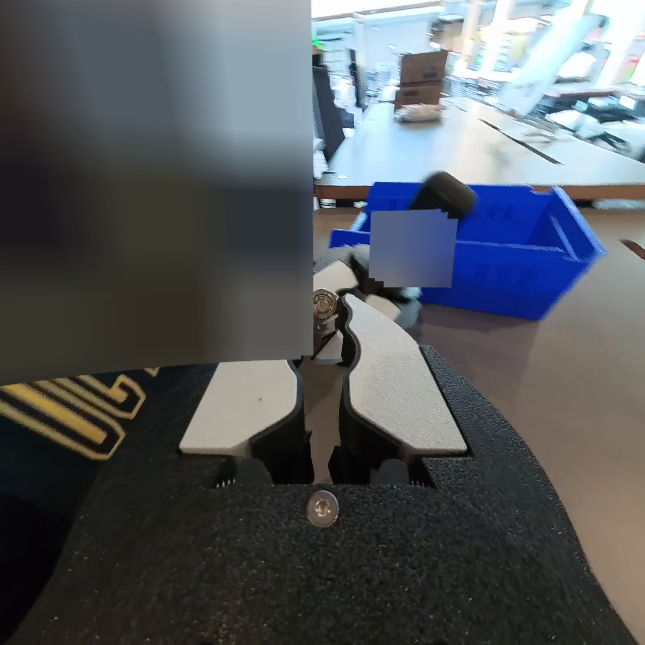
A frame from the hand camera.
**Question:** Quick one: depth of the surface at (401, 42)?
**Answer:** Roughly 452.3 cm from the viewpoint.

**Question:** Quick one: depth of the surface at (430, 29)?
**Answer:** Roughly 442.2 cm from the viewpoint.

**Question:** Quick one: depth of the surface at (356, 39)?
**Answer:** Roughly 121.3 cm from the viewpoint.

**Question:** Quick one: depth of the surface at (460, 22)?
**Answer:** Roughly 450.0 cm from the viewpoint.

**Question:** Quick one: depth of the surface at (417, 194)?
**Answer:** Roughly 21.5 cm from the viewpoint.

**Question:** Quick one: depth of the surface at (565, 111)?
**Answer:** Roughly 324.2 cm from the viewpoint.

